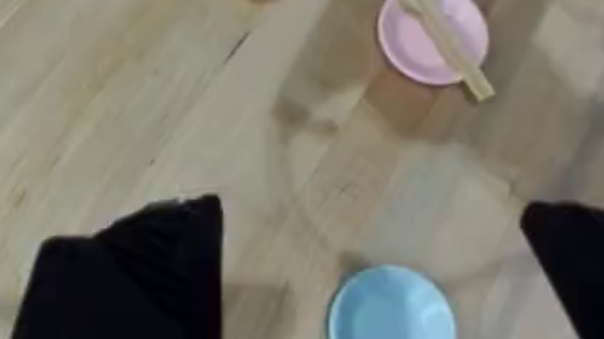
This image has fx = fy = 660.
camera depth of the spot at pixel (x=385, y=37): 469 mm
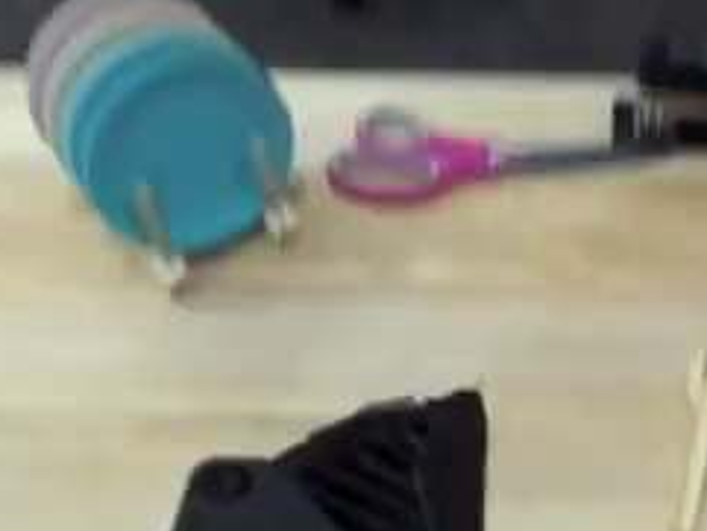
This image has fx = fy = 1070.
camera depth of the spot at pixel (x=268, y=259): 626 mm
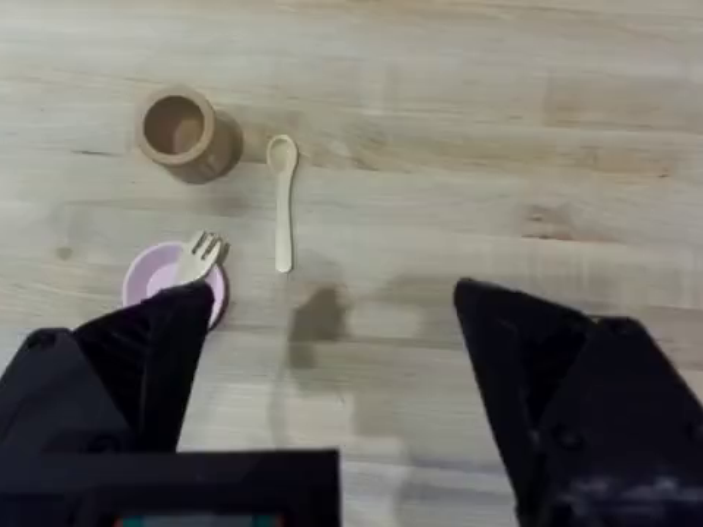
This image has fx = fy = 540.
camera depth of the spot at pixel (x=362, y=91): 435 mm
